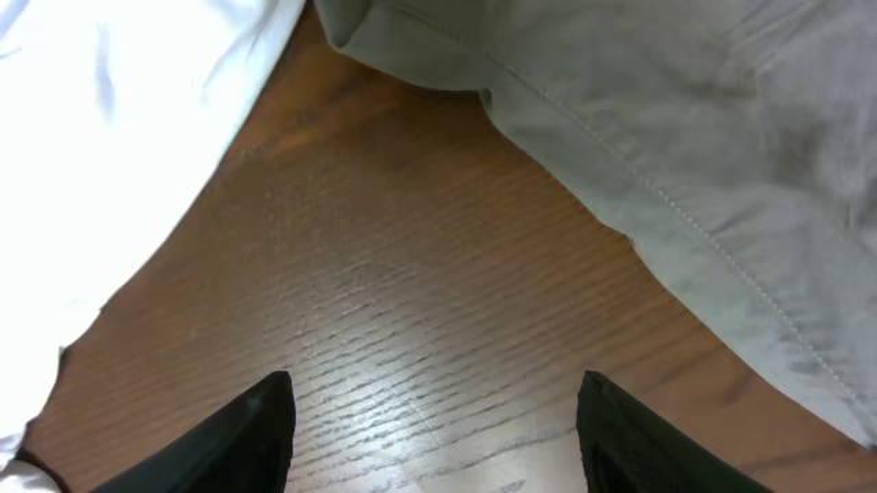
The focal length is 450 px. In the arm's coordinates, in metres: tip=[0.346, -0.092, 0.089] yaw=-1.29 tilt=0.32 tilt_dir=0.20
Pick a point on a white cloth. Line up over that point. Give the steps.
White cloth: at (132, 76)
Spot straight below the gripper: (429, 299)
Gap right in the image ≈ -0.121 m
Gap up in the image ≈ 0.092 m
Image right, in the arm's axes = (cos(yaw), sin(yaw)) = (cos(-1.29), sin(-1.29)) = (0.277, -0.961)
Image up, in the arm's axes = (-sin(yaw), cos(yaw)) = (0.961, 0.277)
Move = gap right · image right + gap up · image up = -0.121 · (0.277, -0.961) + 0.092 · (0.961, 0.277) = (0.055, 0.142) m
New position = tip + move = (0.346, -0.092) + (0.055, 0.142) = (0.401, 0.050) m
Distance to move = √(0.055² + 0.142²) = 0.152 m
Lined up before the move (within 0.02 m)? 0.152 ≥ 0.02, so no
